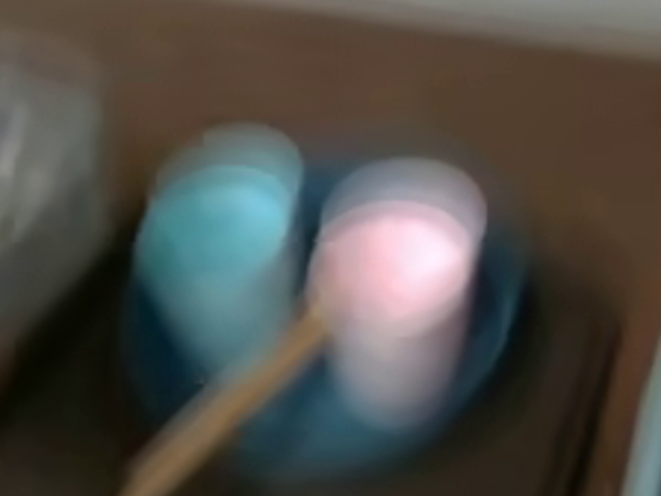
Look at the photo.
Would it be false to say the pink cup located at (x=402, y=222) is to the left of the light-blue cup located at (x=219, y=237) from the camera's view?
yes
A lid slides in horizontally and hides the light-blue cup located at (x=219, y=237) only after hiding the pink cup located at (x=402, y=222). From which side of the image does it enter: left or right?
right
